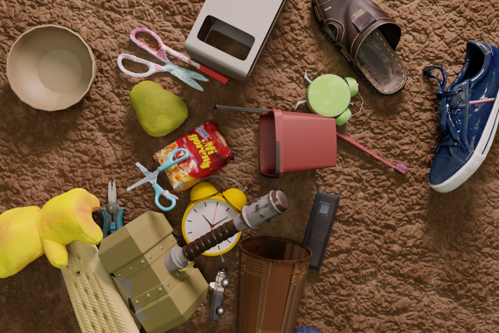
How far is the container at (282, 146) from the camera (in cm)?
87.0
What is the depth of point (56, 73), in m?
0.869
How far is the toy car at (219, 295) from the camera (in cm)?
91.7
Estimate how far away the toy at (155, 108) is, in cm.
90.5
